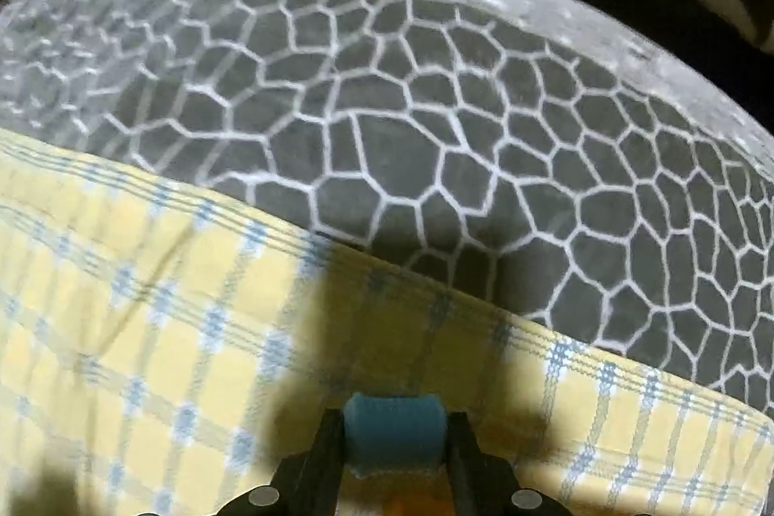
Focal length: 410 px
From the image, the width of the blue roll near (395, 430) is estimated at 1.1 inches.
The z-distance from the camera to the blue roll near (395, 430) is 4.3 inches.
